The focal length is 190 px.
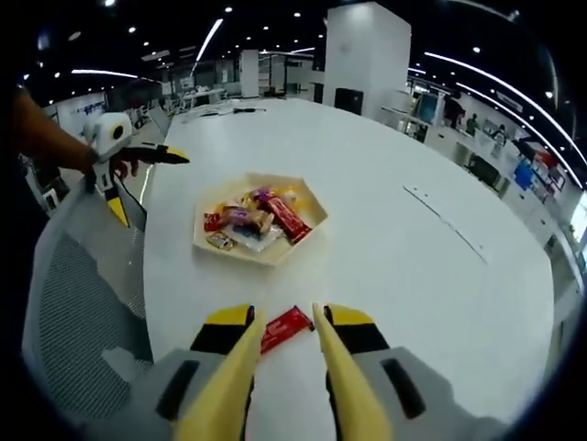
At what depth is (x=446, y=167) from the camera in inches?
23.48

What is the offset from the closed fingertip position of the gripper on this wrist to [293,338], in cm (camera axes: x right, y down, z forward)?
(-0.8, 7.2, 5.6)

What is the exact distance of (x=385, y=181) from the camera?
0.445m

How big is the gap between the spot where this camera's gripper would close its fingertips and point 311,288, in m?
0.110

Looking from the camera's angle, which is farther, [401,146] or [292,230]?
[401,146]

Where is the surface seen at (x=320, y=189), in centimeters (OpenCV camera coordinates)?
(6.3, -6.8, 39.7)

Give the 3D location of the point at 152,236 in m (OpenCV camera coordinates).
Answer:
(-0.246, 0.026, 0.281)

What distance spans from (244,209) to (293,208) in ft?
0.259

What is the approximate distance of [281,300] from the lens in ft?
0.717

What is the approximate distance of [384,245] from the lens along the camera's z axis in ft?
0.941

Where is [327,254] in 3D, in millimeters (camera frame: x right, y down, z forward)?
(54, 46, 274)

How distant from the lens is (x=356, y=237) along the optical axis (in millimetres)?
299

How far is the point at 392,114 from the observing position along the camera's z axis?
2450 mm

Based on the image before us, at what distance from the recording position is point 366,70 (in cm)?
196.9

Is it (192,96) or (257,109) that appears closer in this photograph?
(257,109)

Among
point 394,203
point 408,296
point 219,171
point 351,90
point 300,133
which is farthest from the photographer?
point 351,90

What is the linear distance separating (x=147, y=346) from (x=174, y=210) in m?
0.257

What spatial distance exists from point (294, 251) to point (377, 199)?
226 millimetres

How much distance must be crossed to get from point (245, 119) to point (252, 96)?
5.569 metres

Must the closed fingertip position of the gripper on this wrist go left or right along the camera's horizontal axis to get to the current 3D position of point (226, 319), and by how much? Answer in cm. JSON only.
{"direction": "left", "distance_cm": 4.4}

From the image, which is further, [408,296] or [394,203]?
[394,203]

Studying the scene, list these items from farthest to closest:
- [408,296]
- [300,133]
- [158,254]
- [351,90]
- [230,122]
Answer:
[351,90], [230,122], [300,133], [158,254], [408,296]

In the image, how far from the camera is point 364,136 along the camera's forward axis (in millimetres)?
730

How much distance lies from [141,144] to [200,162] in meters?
0.247

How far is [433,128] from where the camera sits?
5.184 ft

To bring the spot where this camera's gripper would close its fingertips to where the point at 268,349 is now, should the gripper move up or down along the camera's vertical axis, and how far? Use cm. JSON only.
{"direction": "down", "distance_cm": 7.3}

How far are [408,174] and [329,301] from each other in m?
0.480
